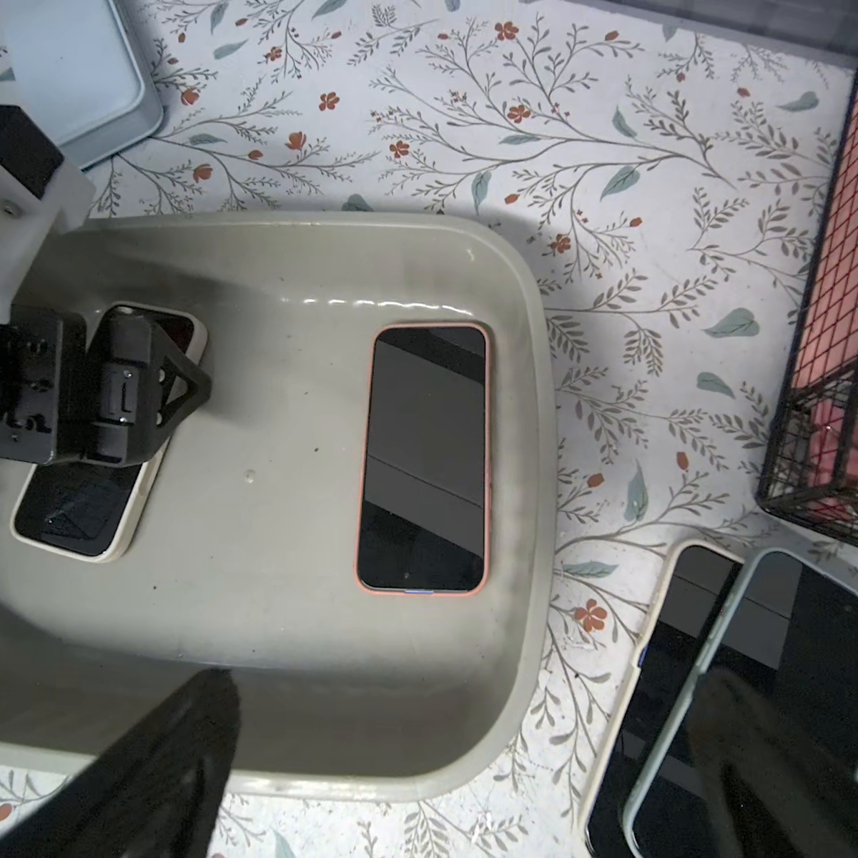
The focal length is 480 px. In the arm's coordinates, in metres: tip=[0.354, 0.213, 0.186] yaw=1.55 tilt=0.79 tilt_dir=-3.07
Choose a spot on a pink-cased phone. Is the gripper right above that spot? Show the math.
Pink-cased phone: at (422, 455)
Where the gripper would land: (498, 633)
Offset right in the image ~ -0.044 m
Offset up in the image ~ 0.090 m
Image right, in the arm's axes = (cos(yaw), sin(yaw)) = (cos(1.55), sin(1.55)) = (0.021, 1.000)
Image up, in the arm's axes = (-sin(yaw), cos(yaw)) = (-1.000, 0.021)
Move = offset right * image right + offset up * image up = -0.044 * (0.021, 1.000) + 0.090 * (-1.000, 0.021) = (-0.091, -0.042) m
Goal = tip + move = (0.354, 0.213) + (-0.091, -0.042) = (0.263, 0.171) m
Length of the move = sqrt((-0.091)**2 + (-0.042)**2) = 0.100 m
Lined up (within 0.02 m)? 0.100 >= 0.02, so no
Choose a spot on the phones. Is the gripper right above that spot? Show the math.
Phones: at (805, 668)
Where the gripper would land: (498, 633)
Offset right in the image ~ 0.146 m
Offset up in the image ~ -0.012 m
Image right, in the arm's axes = (cos(yaw), sin(yaw)) = (cos(1.55), sin(1.55)) = (0.021, 1.000)
Image up, in the arm's axes = (-sin(yaw), cos(yaw)) = (-1.000, 0.021)
Move = offset right * image right + offset up * image up = 0.146 * (0.021, 1.000) + (-0.012) * (-1.000, 0.021) = (0.015, 0.146) m
Goal = tip + move = (0.354, 0.213) + (0.015, 0.146) = (0.369, 0.359) m
Length of the move = sqrt(0.015**2 + 0.146**2) = 0.147 m
Lined up (within 0.02 m)? 0.147 >= 0.02, so no
